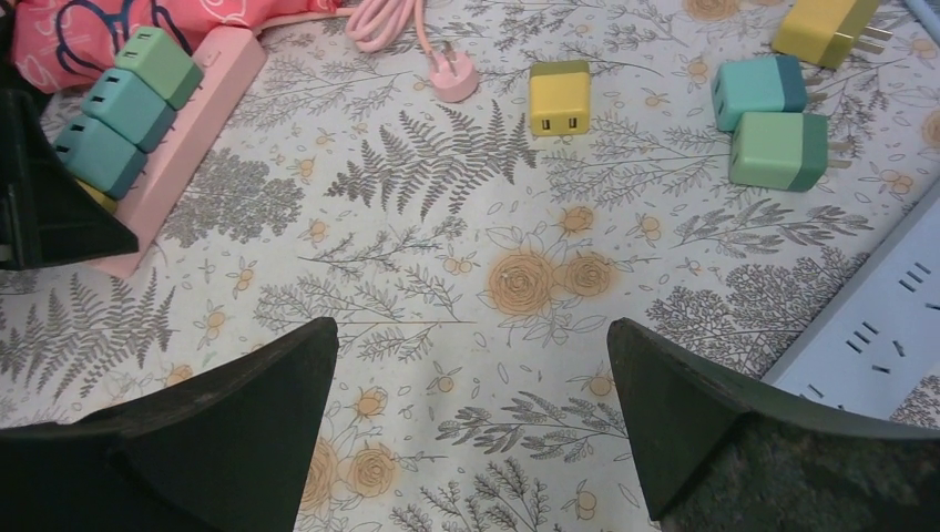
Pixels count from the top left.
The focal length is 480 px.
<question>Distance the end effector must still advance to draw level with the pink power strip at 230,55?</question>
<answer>31.1 centimetres</answer>
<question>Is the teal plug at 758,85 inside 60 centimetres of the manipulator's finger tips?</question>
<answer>yes</answer>
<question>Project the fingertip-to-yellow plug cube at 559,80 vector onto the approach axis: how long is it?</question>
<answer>22.5 centimetres</answer>
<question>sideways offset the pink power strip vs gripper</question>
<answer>20.4 centimetres to the left</answer>
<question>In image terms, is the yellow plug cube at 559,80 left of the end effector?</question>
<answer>no</answer>
